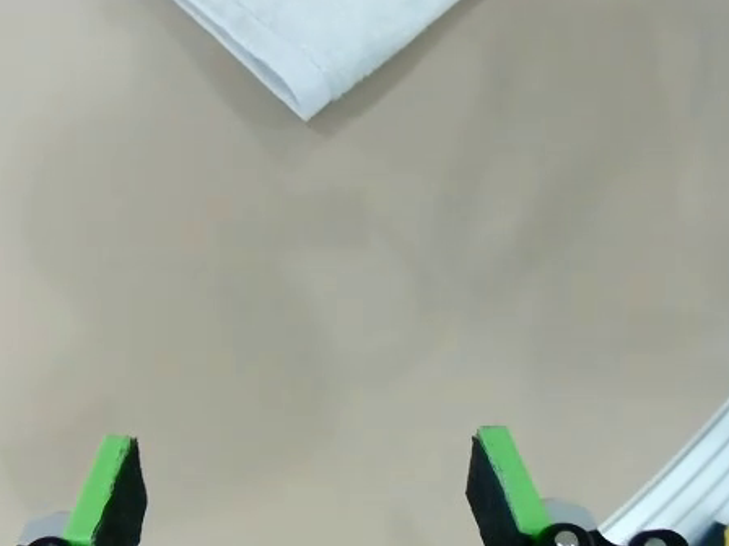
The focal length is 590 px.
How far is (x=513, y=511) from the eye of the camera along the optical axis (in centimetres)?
10.6

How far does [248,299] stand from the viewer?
0.310m

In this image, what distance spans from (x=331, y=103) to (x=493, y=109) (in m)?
0.090

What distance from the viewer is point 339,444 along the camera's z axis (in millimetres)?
318

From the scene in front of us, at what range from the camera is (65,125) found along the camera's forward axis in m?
0.296

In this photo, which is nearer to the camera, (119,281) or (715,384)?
(119,281)

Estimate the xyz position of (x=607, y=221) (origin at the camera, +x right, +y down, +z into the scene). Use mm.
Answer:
(143, -30, 325)

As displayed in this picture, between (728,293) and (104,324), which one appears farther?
(728,293)

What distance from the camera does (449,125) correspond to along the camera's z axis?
1.033 feet

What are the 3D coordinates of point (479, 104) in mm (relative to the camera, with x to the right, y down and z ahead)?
(65, -93, 316)

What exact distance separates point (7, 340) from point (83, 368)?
52 mm

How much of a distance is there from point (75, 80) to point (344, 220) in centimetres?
17.4

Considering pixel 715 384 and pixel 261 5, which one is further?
pixel 715 384

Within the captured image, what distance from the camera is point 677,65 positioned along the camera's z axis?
32.5cm

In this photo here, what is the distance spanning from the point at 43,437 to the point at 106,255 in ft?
0.386

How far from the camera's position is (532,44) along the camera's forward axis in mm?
317

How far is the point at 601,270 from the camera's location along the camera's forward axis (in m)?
0.326

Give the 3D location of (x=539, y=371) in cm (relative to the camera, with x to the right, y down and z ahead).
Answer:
(10.1, 5.6, 32.6)

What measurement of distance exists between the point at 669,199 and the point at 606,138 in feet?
0.184

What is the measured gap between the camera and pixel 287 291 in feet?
1.022

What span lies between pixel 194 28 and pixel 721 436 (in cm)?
56.1
